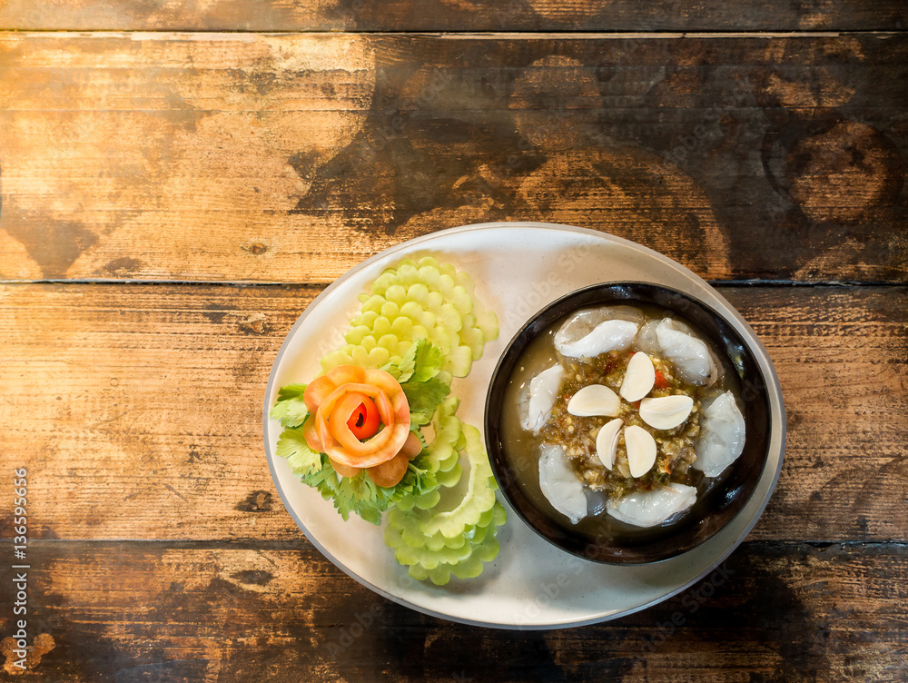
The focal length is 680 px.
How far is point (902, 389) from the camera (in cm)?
40.1
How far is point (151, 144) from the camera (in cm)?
42.3
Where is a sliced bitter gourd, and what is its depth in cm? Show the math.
Position in the image: (418, 318)
Edges: (325, 356), (490, 311)
Size in the image = √((490 - 325)² + (356 - 311)²) = 171 px
True size ≈ 8.9 cm
Distance from the camera = focal length · true size / size in the image = 680 · 8.9 / 171 = 35.4 cm
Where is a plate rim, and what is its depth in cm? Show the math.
Position in the image: (556, 228)
Edges: (265, 399), (784, 442)
Size in the image = √((784 - 265)² + (442 - 399)²) = 521 px
True size ≈ 27.7 cm
Distance from the camera = focal length · true size / size in the image = 680 · 27.7 / 521 = 36.2 cm
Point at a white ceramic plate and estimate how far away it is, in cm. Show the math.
Position in the image: (522, 557)
Edges: (457, 230), (558, 626)
Size in the image = √((558 - 457)² + (626 - 230)²) = 409 px
True size ≈ 22.1 cm
Distance from the camera = focal length · true size / size in the image = 680 · 22.1 / 409 = 36.7 cm
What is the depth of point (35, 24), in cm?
42.5
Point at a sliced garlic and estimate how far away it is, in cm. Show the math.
Position in the image: (595, 401)
Edges: (567, 403), (620, 400)
Size in the image = √((620 - 567)² + (403 - 400)²) = 53 px
True size ≈ 2.4 cm
Distance from the camera = focal length · true size / size in the image = 680 · 2.4 / 53 = 30.8 cm
